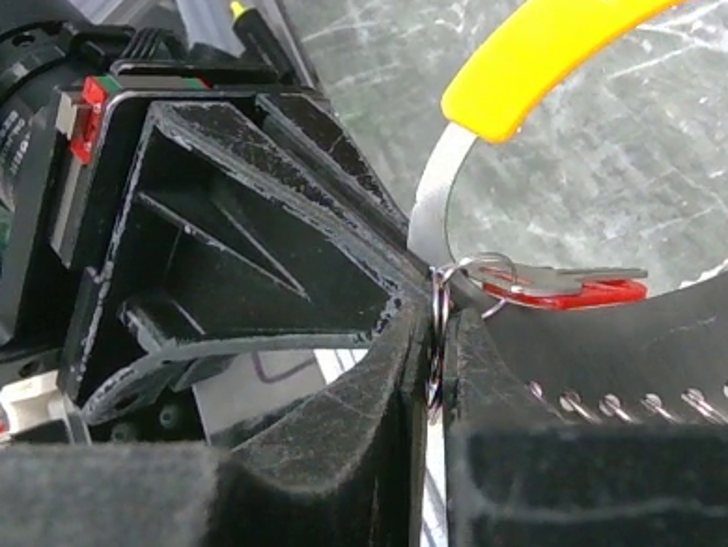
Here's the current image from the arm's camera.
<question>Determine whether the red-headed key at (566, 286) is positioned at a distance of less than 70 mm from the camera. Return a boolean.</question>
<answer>False</answer>
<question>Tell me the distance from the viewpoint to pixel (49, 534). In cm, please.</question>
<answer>Around 3.4 cm</answer>
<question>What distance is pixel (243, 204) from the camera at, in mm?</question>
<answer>Around 179 mm</answer>
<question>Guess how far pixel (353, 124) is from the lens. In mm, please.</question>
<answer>Around 565 mm</answer>
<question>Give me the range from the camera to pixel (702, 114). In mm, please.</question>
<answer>Around 417 mm</answer>
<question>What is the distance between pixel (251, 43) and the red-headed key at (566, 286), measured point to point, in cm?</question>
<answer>Around 49.3 cm</answer>
